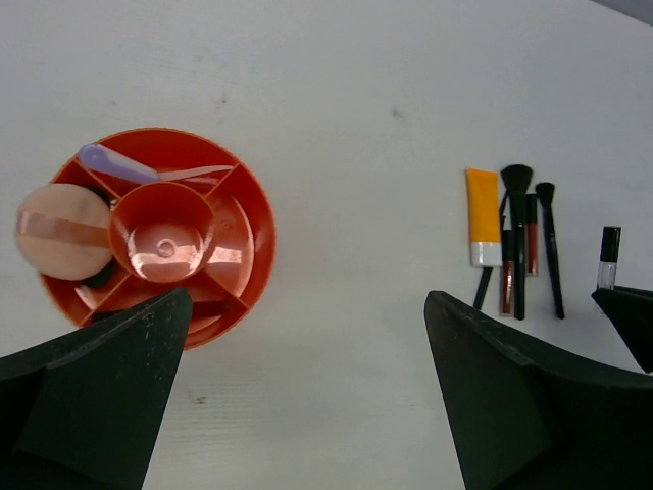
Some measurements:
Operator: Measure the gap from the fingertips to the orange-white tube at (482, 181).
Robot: about 38.4 centimeters
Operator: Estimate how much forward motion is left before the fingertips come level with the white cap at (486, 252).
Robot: about 20.2 centimeters
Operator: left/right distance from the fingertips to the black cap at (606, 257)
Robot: right: 27.2 centimeters
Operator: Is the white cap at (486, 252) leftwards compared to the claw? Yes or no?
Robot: no
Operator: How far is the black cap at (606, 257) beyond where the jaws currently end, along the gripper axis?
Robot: about 15.1 centimeters
